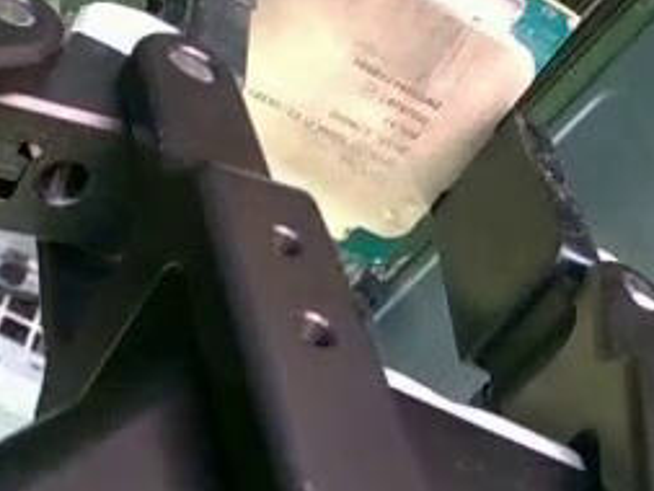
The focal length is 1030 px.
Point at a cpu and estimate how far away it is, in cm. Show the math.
Position in the image: (391, 86)
Opposite edges: (256, 1), (482, 142)
Apparent size = √((482 − 256)² + (142 − 1)²) = 266 px
Real size ≈ 4.0 cm
Depth = focal length × real size / apparent size = 1030 × 4.0 / 266 = 15.5 cm
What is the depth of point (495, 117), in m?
0.15
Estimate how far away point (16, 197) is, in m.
0.11
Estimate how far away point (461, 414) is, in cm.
9.3
